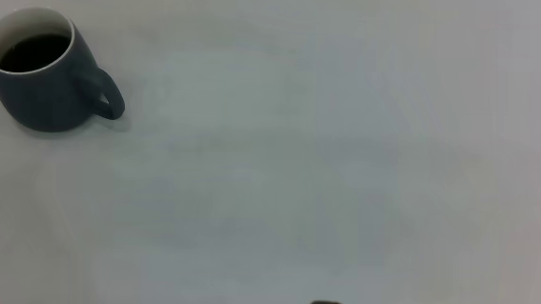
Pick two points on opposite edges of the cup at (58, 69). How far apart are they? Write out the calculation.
Physical size ~ 9.2 cm
Opposite edges: (5, 106), (88, 49)
Apparent size = sqrt((88 - 5)**2 + (106 - 49)**2) = 101 px
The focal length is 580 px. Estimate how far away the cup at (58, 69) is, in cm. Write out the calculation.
Distance = focal length * physical size / apparent size = 580 * 9.2 / 101 = 52.8 cm
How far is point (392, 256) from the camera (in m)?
0.498
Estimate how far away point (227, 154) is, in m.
0.549
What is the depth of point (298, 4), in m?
0.643
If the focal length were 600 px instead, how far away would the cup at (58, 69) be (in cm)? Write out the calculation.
Distance = focal length * physical size / apparent size = 600 * 9.2 / 101 = 54.7 cm
